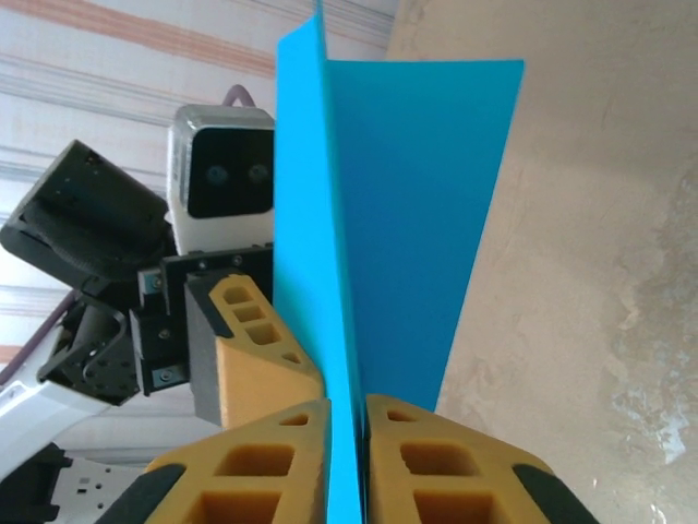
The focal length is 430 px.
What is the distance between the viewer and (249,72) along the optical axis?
0.631 meters

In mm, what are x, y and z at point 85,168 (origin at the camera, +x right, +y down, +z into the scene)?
(-135, -47, 220)

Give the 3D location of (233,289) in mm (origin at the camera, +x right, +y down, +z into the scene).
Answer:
(-44, 12, 168)

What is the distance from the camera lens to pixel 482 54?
0.407 metres

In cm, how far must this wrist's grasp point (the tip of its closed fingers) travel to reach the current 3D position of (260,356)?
5.5

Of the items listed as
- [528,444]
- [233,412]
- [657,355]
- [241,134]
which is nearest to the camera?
[233,412]

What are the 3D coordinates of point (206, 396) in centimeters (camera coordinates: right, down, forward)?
(-5.3, 5.2, 16.2)

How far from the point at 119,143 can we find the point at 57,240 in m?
0.469

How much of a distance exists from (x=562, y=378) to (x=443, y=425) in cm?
24.6

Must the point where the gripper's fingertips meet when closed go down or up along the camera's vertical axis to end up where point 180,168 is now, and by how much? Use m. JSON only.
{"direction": "up", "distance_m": 0.070}

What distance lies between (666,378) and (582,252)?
0.088m

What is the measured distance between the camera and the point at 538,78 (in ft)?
1.096

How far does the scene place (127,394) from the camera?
29.1cm

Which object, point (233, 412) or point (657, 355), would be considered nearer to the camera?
point (233, 412)

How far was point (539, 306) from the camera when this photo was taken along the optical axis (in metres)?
0.306

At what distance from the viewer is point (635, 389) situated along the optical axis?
236 millimetres

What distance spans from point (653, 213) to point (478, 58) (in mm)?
258

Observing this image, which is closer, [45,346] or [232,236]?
[232,236]

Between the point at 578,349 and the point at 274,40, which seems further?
the point at 274,40

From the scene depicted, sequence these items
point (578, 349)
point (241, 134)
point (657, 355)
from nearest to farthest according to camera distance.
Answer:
1. point (241, 134)
2. point (657, 355)
3. point (578, 349)

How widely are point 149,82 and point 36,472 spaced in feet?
1.620

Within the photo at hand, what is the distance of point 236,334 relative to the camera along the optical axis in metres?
0.147

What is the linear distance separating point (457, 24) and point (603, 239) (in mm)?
308

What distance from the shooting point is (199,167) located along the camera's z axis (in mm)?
170

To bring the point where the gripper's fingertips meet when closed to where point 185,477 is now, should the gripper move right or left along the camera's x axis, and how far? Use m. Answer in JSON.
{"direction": "left", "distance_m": 0.024}

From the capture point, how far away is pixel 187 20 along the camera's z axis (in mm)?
589

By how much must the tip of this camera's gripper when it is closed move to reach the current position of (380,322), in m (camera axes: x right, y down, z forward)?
(0.010, -0.013, 0.048)
